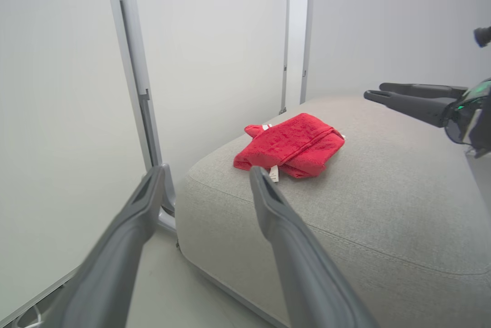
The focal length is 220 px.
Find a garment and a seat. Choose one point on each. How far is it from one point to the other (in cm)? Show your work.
Garment: pixel (291, 143), depth ≈ 38.2 cm
Seat: pixel (378, 191), depth ≈ 35.4 cm
Difference across the image ≈ 15.4 cm
Depth difference = 38.2 − 35.4 = 2.8 cm
Total distance = √(difference across the image² + depth difference²) = √(15.4² + 2.8²) = 15.7 cm
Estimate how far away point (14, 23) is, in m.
0.415
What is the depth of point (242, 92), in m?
1.093
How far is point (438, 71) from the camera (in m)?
0.876
